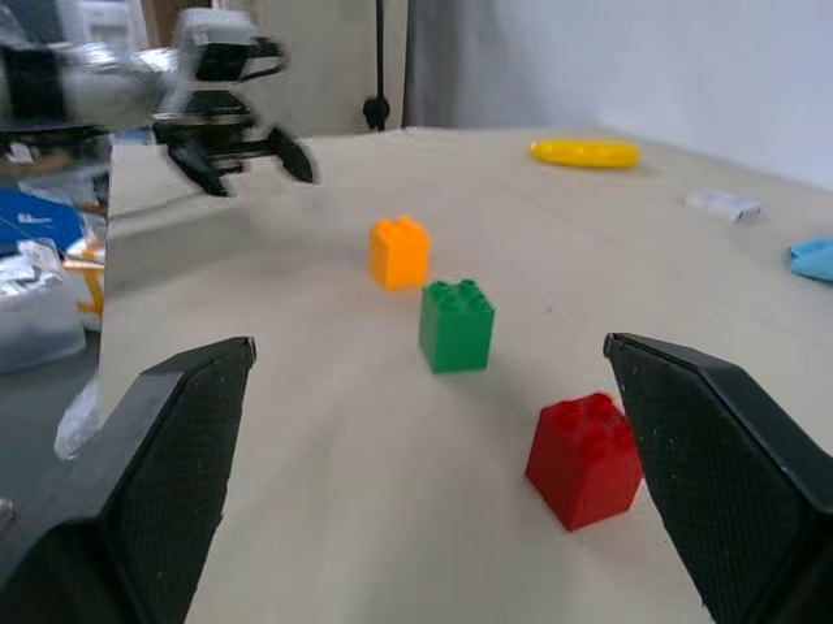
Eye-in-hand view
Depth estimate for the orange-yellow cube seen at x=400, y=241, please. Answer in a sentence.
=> The orange-yellow cube seen at x=400, y=241 sits 0.333 metres from the camera.
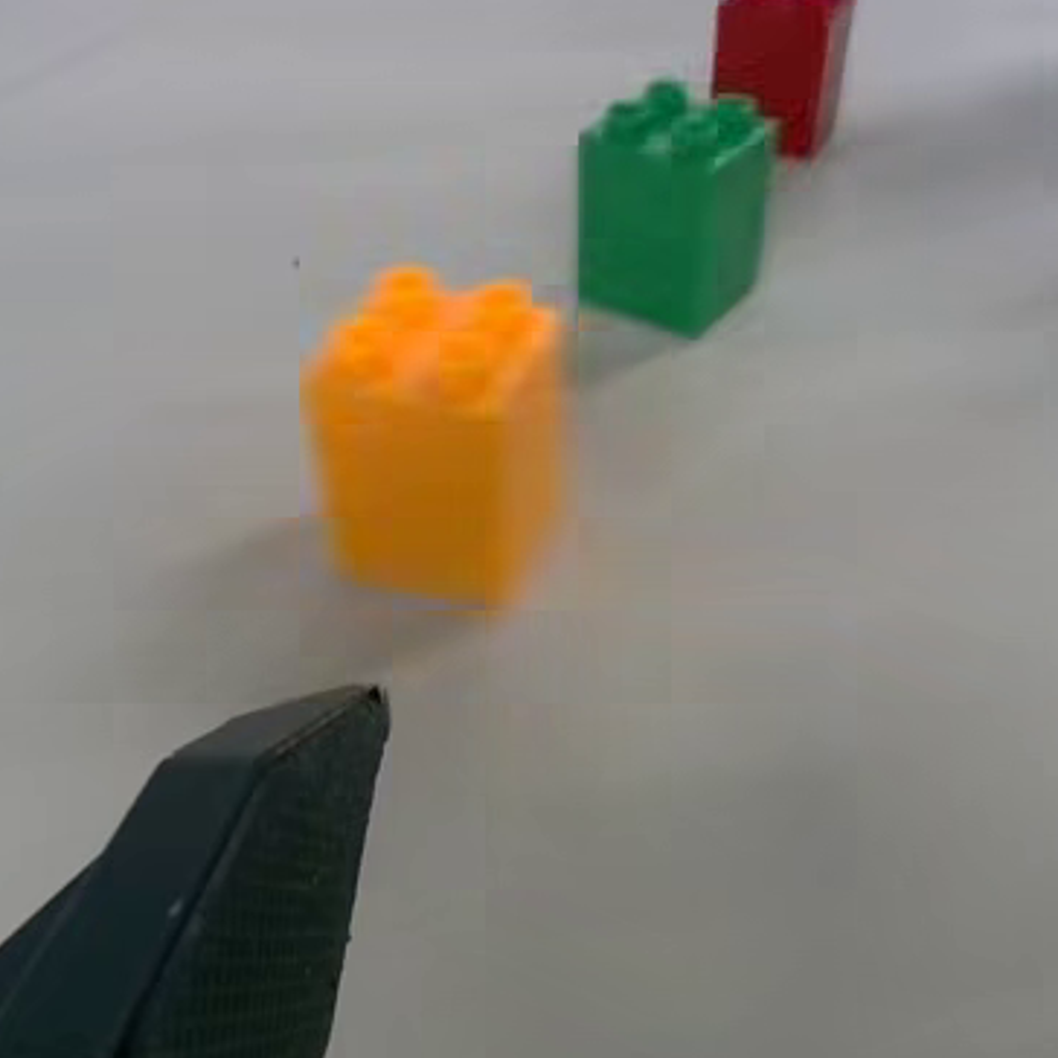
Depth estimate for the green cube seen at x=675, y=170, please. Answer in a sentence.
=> The green cube seen at x=675, y=170 sits 0.233 metres from the camera.
